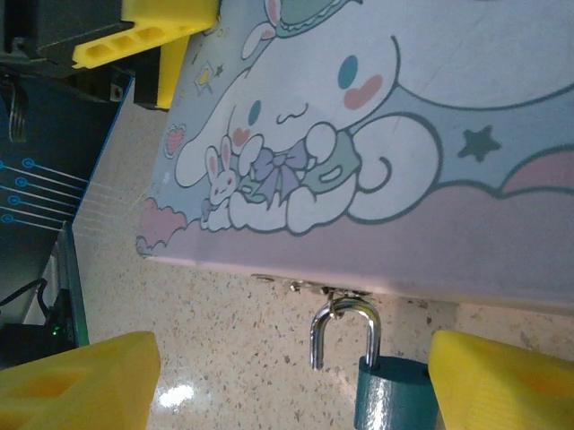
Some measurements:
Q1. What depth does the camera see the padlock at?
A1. about 3.9 in

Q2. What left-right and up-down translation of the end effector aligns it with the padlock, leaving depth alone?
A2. right 1.2 in / down 0.7 in

